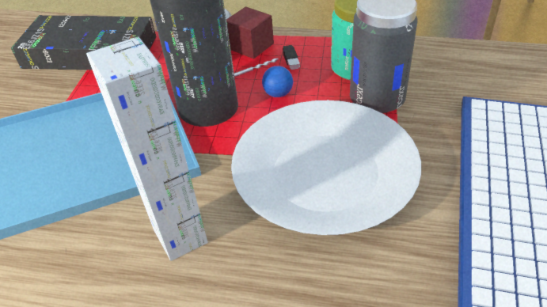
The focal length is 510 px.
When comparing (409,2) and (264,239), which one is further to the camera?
(409,2)

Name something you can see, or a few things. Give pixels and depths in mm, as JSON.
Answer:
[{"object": "cube", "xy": [250, 32], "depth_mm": 694}, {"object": "box", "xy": [76, 39], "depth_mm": 721}, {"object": "ball", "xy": [277, 81], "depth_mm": 629}, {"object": "plug", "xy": [290, 57], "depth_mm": 701}]

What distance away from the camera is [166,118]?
0.384 m

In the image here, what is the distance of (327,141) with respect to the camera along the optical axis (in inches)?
23.10

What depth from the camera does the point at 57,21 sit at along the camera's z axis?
0.761 meters

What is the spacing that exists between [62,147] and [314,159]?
0.297 metres

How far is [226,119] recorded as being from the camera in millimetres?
629

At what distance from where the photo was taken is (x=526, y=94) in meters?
0.632

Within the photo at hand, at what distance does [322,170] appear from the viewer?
1.816 ft

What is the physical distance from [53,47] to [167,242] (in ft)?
1.277

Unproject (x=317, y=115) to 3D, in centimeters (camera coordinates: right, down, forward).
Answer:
(5.3, -4.6, 60.4)

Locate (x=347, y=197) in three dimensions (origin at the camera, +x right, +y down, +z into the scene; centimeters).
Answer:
(7.7, 4.6, 52.3)

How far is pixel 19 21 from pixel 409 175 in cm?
67.5

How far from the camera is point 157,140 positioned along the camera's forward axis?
1.286 feet

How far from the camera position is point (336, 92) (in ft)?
2.158

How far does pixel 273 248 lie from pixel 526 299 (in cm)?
22.8
